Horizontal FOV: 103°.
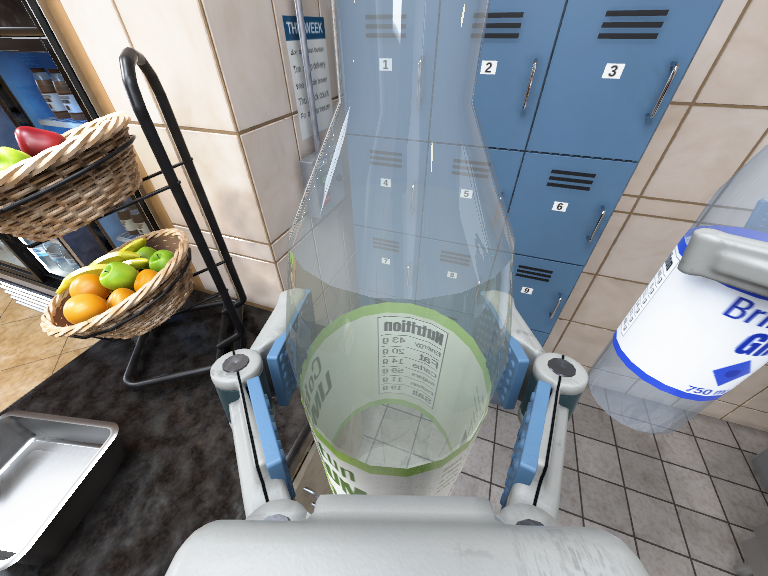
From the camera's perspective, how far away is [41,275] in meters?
1.917

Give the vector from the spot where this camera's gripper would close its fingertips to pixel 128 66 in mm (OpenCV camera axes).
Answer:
(-456, -406, 406)

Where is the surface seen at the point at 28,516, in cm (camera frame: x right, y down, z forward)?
(-77.6, 49.9, 66.9)

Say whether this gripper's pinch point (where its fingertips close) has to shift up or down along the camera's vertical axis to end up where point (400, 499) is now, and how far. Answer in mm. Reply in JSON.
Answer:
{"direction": "down", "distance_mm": 23}

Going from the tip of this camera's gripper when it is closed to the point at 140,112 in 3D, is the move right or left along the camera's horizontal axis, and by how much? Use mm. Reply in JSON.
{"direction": "left", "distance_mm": 449}

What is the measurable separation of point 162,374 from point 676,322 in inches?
46.17

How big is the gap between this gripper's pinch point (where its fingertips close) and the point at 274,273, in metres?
0.965

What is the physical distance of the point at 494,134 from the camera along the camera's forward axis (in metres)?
0.934

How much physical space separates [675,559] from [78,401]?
7.396ft

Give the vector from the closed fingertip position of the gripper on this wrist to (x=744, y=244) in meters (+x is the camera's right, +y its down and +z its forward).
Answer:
(0.181, -0.037, 0.022)

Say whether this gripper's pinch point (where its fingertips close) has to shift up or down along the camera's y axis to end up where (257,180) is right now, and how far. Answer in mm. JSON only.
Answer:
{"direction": "up", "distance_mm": 308}

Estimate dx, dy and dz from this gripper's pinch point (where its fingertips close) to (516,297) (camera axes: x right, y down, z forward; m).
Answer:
(0.542, 0.024, 1.130)

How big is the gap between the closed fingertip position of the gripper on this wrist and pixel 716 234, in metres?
0.185

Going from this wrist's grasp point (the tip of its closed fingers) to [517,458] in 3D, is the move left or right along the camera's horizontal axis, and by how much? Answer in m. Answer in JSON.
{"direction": "right", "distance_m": 0.027}

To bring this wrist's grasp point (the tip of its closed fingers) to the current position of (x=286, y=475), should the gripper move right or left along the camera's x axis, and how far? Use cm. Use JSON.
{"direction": "left", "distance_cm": 2.8}

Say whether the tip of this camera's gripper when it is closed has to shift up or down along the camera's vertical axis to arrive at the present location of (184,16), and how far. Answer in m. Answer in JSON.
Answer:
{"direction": "up", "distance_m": 0.560}

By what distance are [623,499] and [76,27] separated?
2.525 metres

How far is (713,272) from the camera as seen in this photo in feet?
0.559

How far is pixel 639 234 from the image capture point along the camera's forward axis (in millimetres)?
1279

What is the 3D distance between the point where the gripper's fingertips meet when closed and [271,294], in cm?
105.2
